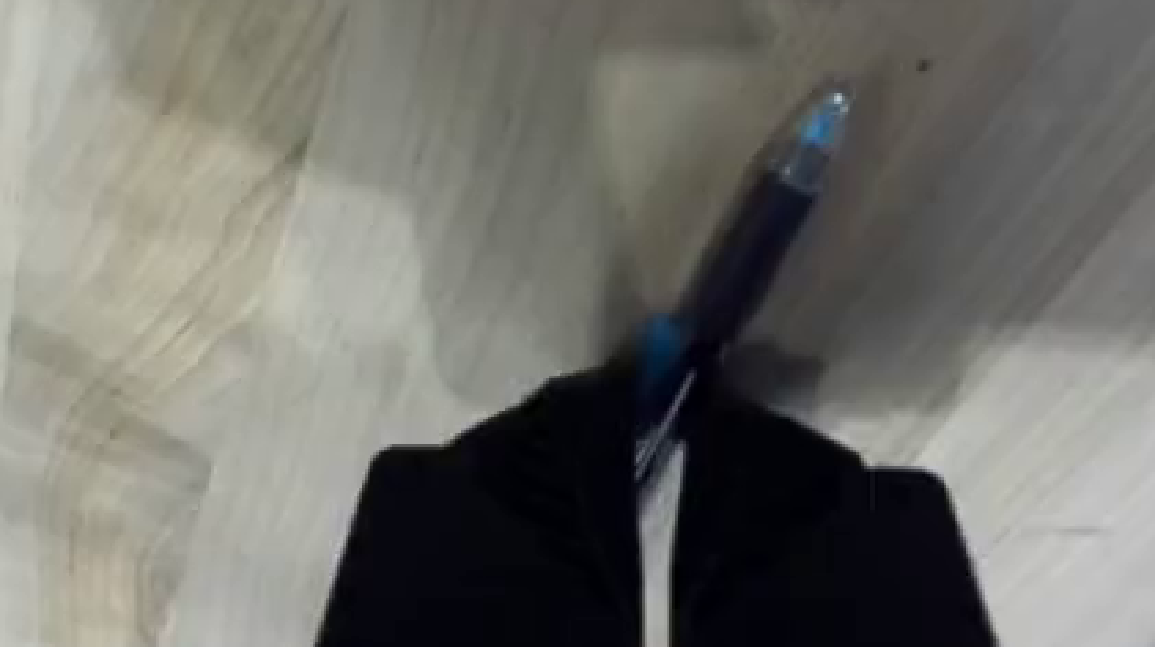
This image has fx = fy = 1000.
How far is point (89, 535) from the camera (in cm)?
23.8
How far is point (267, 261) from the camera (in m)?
0.19
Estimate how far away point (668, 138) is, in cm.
17.2
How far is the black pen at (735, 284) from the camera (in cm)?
18.9
